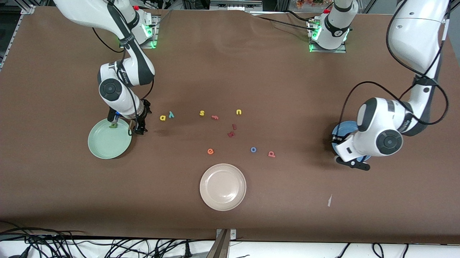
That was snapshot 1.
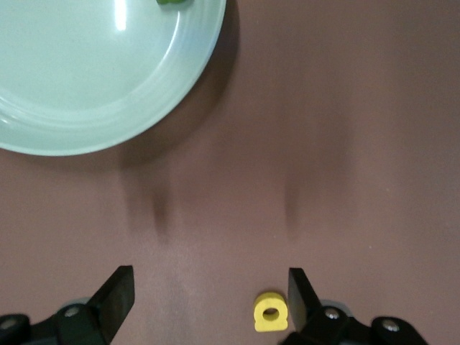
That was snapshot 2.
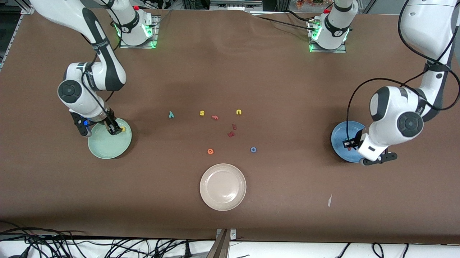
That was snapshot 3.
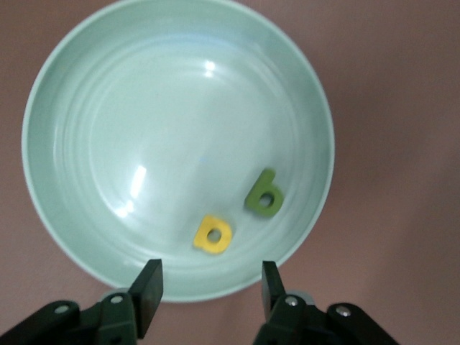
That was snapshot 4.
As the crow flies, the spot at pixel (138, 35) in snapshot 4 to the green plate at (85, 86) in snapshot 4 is 49 mm.
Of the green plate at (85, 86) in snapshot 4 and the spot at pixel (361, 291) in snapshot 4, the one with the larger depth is the spot at pixel (361, 291) in snapshot 4.
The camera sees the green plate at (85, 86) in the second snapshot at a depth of 176 mm.
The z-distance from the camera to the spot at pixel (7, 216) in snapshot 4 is 199 mm.
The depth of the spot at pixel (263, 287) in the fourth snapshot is 145 mm.
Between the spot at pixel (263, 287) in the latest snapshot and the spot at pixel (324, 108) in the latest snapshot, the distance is 119 mm.
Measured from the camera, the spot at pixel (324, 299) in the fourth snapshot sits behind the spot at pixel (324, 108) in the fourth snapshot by 37 mm.
